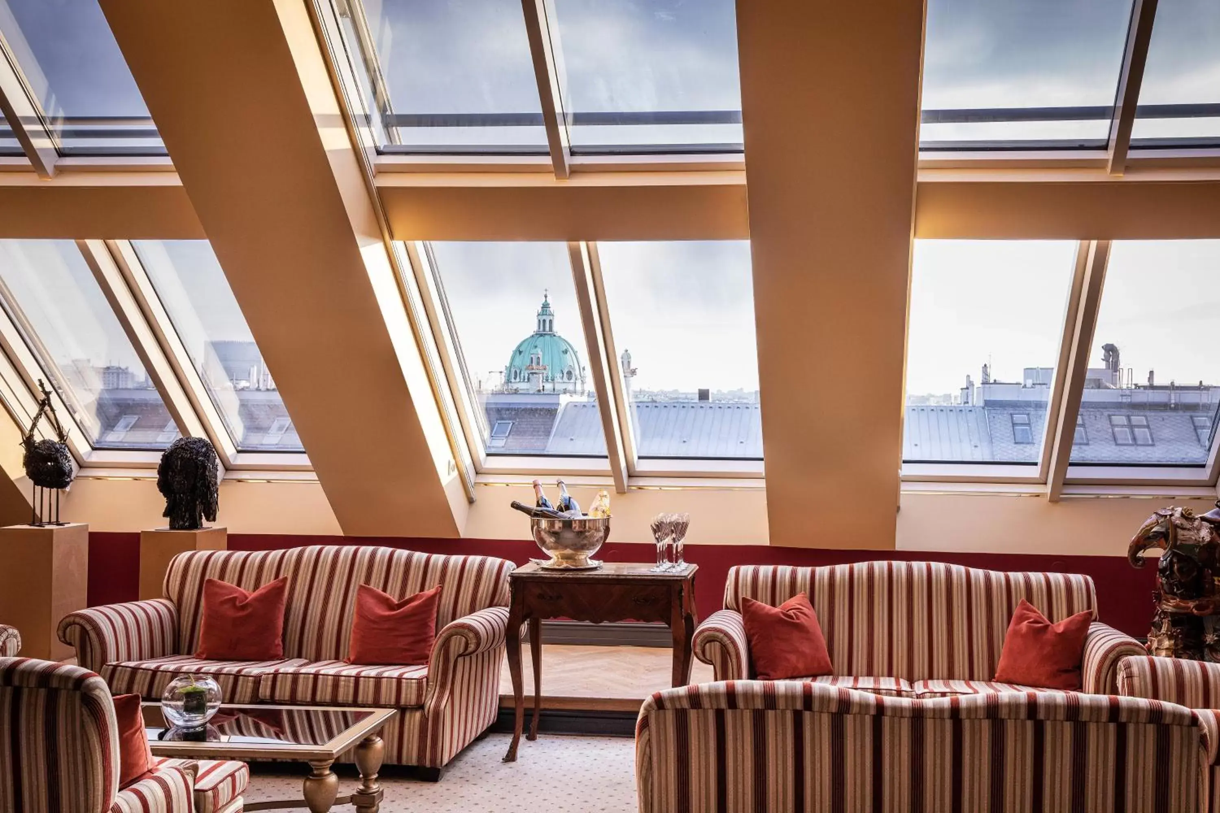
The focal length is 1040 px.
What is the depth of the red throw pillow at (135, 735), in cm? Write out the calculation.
Opposite edges: (129, 694), (136, 781)
Actual size ≈ 23.0 cm
Size in pixels = √((136 - 129)² + (781 - 694)²) = 87 px
Depth = focal length · actual size / size in pixels = 1040 · 23.0 / 87 = 274.9 cm
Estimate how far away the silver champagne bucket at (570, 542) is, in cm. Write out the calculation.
Opposite edges: (531, 532), (609, 529)
Actual size ≈ 34.7 cm
Size in pixels = √((609 - 531)² + (532 - 529)²) = 78 px
Depth = focal length · actual size / size in pixels = 1040 · 34.7 / 78 = 462.7 cm
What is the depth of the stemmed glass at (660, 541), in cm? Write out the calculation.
Opposite edges: (659, 514), (665, 568)
Actual size ≈ 24.3 cm
Size in pixels = √((665 - 659)² + (568 - 514)²) = 54 px
Depth = focal length · actual size / size in pixels = 1040 · 24.3 / 54 = 468.0 cm
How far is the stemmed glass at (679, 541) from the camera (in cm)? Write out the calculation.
Opposite edges: (682, 513), (675, 568)
Actual size ≈ 24.9 cm
Size in pixels = √((682 - 675)² + (568 - 513)²) = 55 px
Depth = focal length · actual size / size in pixels = 1040 · 24.9 / 55 = 470.8 cm
